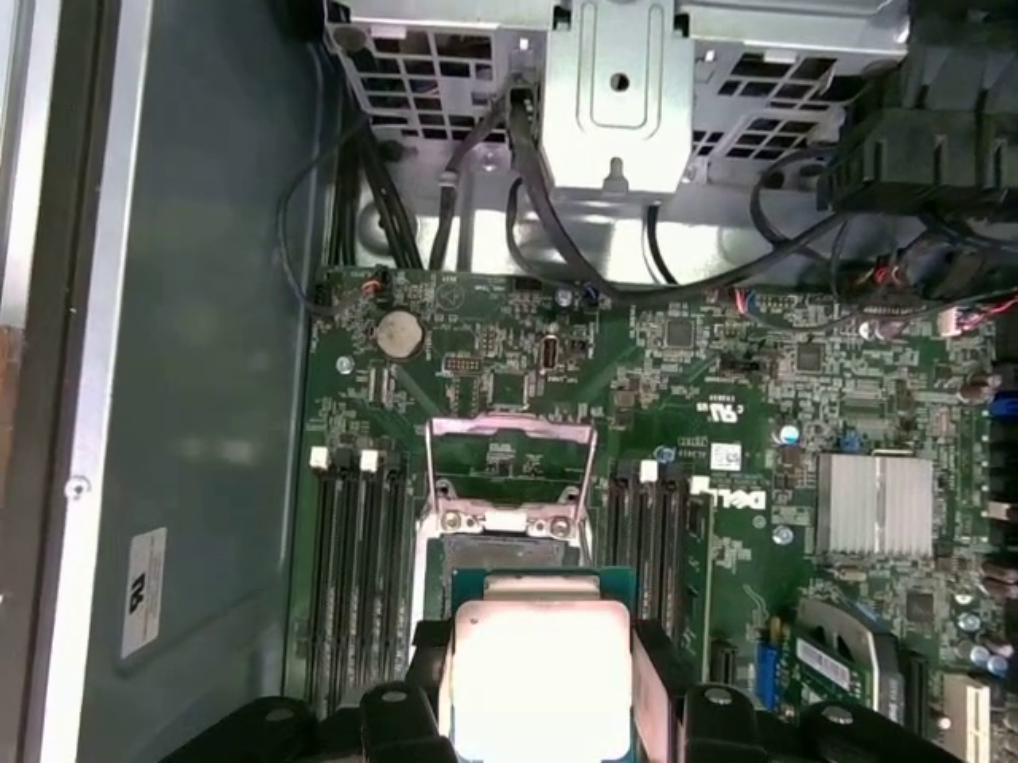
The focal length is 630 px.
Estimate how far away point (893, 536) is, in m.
0.26
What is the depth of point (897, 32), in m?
0.21
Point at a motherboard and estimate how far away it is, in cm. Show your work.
Pixel: (783, 480)
Endpoints: (297, 484), (987, 534)
Size in pixels = √((987 − 297)² + (534 − 484)²) = 692 px
Physical size ≈ 30.1 cm
Depth = focal length × physical size / size in pixels = 630 × 30.1 / 692 = 27.4 cm
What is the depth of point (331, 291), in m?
0.28
